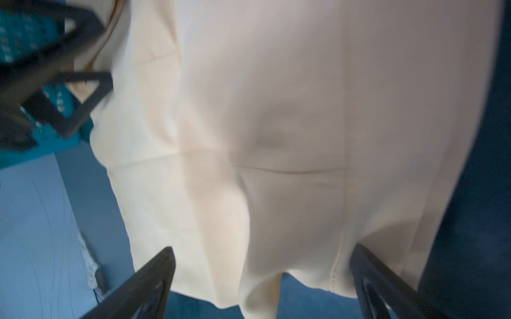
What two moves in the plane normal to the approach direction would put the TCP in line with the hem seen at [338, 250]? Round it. Right: 4 cm; up: 0 cm
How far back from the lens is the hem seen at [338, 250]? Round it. 10 cm
